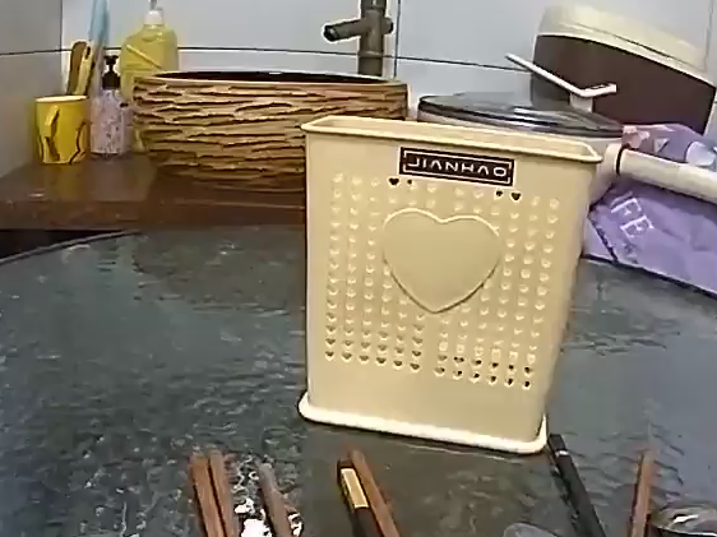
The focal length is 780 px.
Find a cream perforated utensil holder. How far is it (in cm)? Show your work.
Location: (442, 237)
Endpoints: (307, 260), (570, 299)
Size in pixels = sqrt((570 - 307)^2 + (299 - 260)^2) = 266 px
Physical size ≈ 13.0 cm
Distance = focal length * physical size / size in pixels = 780 * 13.0 / 266 = 38.1 cm
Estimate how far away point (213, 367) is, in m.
0.483
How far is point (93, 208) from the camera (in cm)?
92.6
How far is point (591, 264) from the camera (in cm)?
75.7
